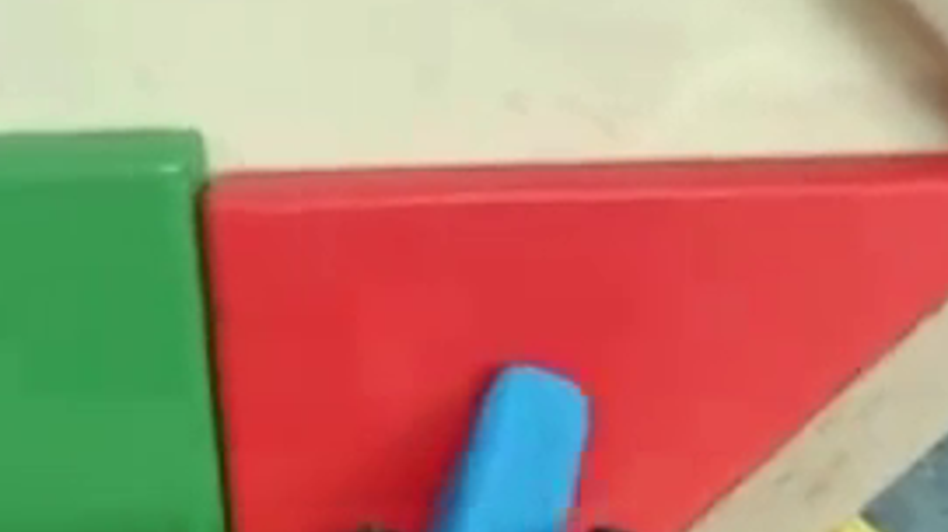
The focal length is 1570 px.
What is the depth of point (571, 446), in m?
0.128
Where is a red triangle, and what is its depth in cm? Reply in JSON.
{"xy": [715, 299], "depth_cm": 12.7}
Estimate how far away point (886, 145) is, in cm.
13.1
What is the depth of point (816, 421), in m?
0.132
